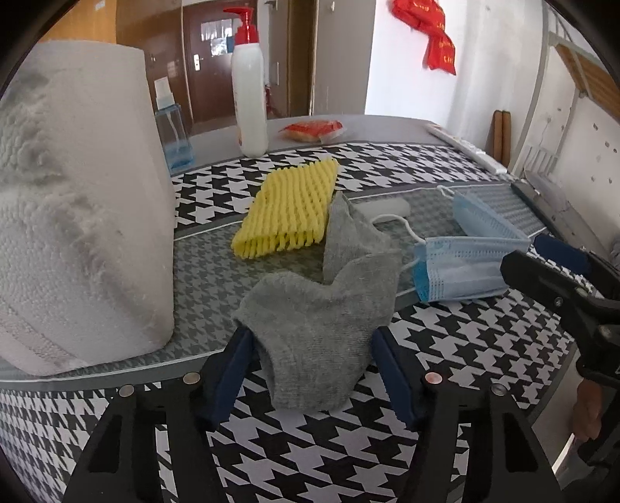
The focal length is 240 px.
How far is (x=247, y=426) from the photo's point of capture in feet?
0.309

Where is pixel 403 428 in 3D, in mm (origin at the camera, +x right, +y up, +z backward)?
(46, -80, -94)

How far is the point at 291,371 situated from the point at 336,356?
0.023 m

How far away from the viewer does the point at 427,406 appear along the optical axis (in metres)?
0.063

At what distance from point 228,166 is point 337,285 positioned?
21.1cm

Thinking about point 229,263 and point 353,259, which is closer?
point 353,259

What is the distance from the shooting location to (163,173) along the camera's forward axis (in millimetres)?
165

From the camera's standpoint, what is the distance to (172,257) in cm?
15.4

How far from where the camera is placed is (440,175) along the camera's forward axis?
259 millimetres

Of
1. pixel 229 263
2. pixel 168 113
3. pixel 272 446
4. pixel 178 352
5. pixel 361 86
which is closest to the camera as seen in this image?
pixel 272 446

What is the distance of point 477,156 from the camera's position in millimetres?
301

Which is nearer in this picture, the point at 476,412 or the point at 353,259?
the point at 476,412

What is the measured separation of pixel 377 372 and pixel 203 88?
3.753m

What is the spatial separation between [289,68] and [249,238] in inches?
105.23

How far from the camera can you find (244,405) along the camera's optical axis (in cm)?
10.1

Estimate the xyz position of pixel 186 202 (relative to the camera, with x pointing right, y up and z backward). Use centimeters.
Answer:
(-12.3, 6.6, -20.5)

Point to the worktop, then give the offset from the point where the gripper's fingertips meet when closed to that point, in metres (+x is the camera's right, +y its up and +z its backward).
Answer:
[349,457], offset (0.018, -0.054, 0.045)

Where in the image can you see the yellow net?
(289, 209)

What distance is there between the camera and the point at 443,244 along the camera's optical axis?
0.425 ft
